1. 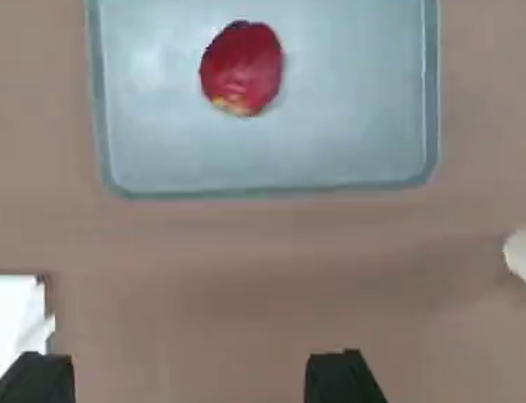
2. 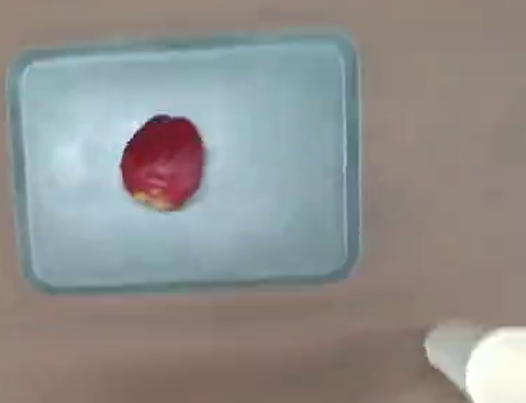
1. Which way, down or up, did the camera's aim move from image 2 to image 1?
down
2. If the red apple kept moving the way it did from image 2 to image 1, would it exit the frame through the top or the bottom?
the top
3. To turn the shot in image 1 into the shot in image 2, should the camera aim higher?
yes
